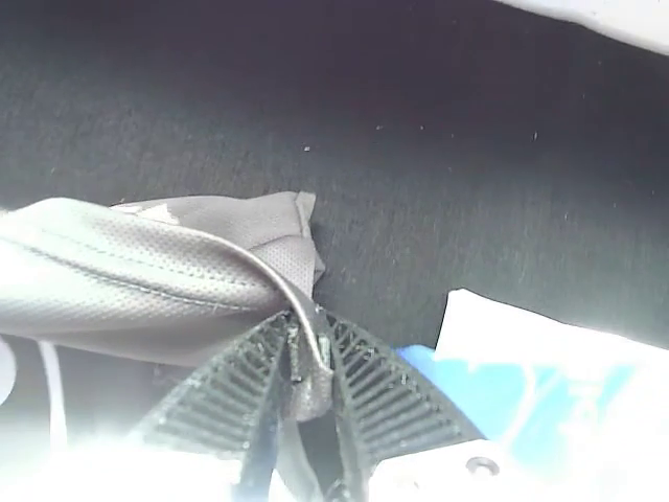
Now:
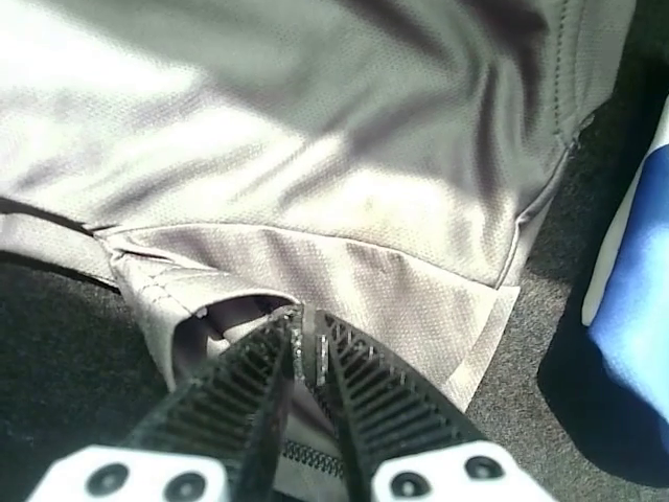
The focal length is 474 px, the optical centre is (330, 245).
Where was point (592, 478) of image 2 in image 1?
out of view
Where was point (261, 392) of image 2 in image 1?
on the gripper
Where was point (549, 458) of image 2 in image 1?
out of view
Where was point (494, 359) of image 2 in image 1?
out of view
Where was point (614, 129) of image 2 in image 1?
hidden
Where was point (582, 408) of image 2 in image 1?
out of view
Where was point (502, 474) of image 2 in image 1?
on the gripper
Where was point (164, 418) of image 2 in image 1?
on the gripper
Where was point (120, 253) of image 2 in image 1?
out of view
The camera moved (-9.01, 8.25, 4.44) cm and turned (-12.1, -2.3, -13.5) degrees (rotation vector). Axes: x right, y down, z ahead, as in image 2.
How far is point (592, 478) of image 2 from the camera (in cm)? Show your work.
Match in image 1: out of view, so can't triangulate
Depth ~ 19.6 cm
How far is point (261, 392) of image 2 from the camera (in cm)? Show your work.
Match in image 1: it moves with the camera, so can't triangulate
Depth ~ 9.8 cm
